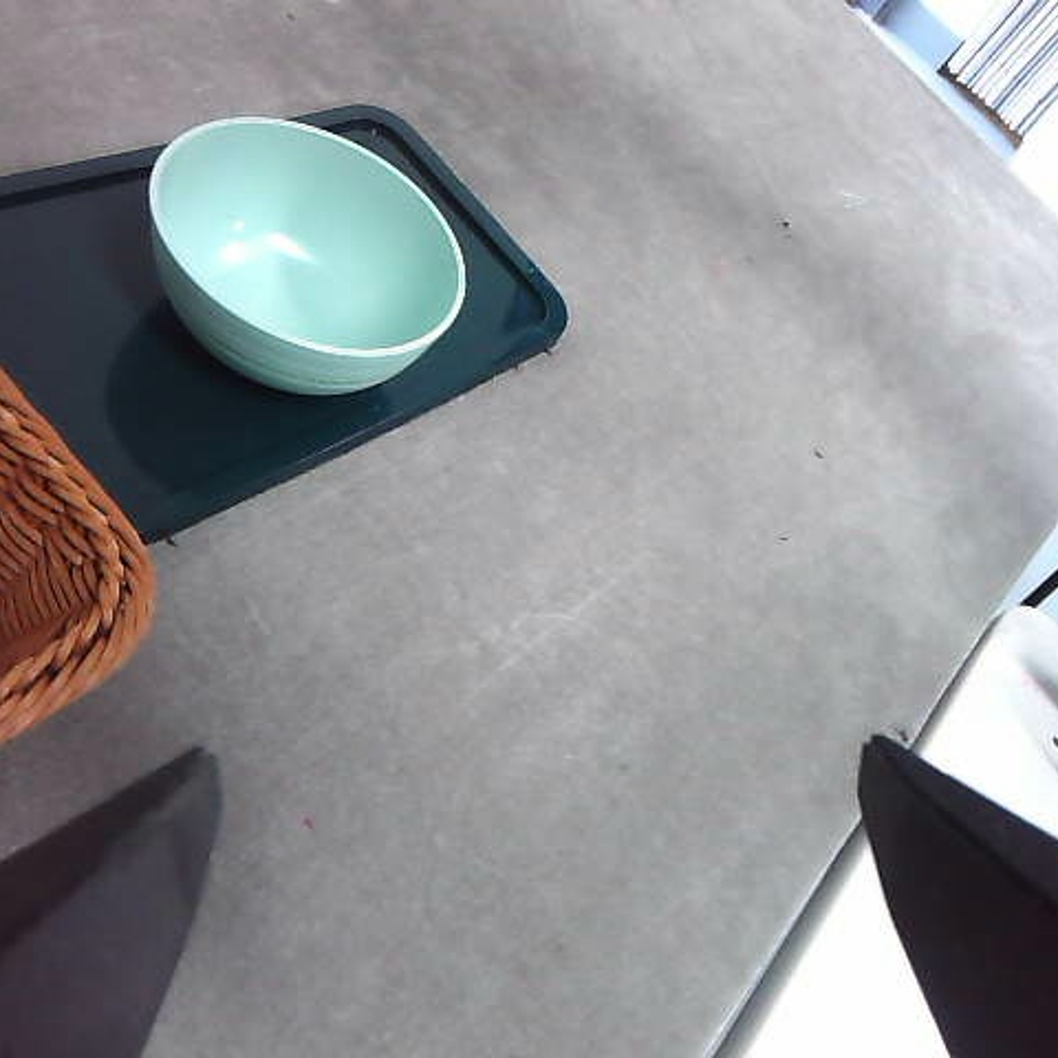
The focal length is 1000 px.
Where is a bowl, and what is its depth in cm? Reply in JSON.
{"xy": [309, 265], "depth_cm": 44.8}
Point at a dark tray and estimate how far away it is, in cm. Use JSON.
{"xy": [38, 254], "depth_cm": 39.1}
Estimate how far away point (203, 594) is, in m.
0.35
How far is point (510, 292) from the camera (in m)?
0.51
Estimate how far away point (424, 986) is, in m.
0.32
